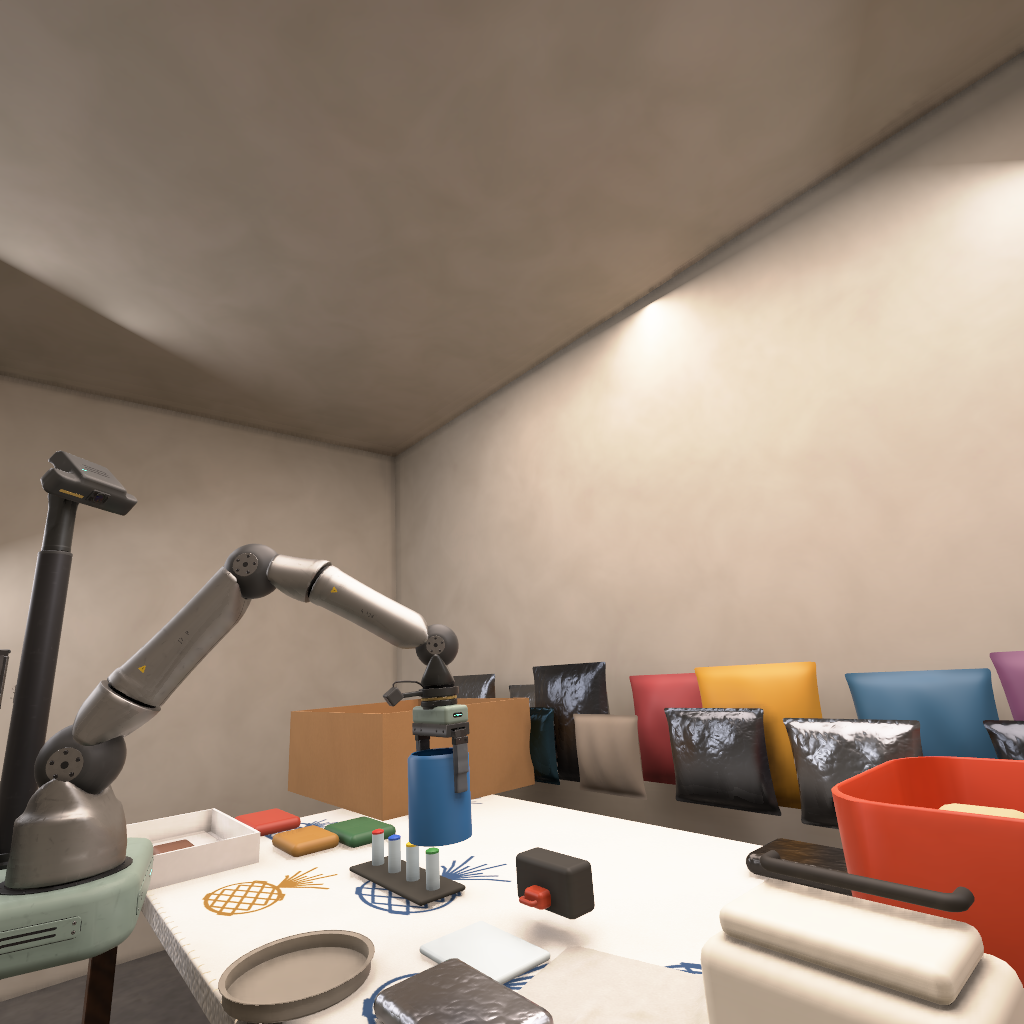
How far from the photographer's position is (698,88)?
164.7 cm

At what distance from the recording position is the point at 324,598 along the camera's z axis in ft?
3.27

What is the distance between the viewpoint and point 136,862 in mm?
897

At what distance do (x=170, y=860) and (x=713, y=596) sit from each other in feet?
5.99

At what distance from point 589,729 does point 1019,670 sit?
120.8 centimetres

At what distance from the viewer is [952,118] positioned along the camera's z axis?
1.72m

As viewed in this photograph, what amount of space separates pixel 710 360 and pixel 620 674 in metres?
1.35

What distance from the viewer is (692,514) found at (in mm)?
2235

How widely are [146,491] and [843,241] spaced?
3479mm

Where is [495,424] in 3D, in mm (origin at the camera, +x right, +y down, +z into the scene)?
(-97, -515, 3319)

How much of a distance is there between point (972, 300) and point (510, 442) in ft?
6.79

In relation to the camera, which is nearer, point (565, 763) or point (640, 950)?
point (640, 950)

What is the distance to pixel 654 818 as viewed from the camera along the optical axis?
7.199 feet

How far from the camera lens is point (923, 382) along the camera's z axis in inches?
66.50

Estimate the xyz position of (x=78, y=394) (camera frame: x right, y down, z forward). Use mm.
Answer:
(-2336, -633, 3037)

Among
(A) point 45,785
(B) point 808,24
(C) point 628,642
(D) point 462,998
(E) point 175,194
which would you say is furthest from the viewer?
(C) point 628,642

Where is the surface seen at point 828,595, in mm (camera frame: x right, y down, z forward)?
(1020, 269, 1816)

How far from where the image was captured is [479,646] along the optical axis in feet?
10.40

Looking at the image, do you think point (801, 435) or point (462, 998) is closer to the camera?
point (462, 998)

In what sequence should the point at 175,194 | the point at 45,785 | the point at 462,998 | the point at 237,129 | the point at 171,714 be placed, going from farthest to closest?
the point at 171,714 > the point at 175,194 > the point at 237,129 > the point at 45,785 > the point at 462,998

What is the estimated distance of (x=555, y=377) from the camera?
296.4 cm

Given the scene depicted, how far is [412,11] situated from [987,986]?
2.02 metres

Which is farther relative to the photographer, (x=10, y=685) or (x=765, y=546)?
(x=10, y=685)
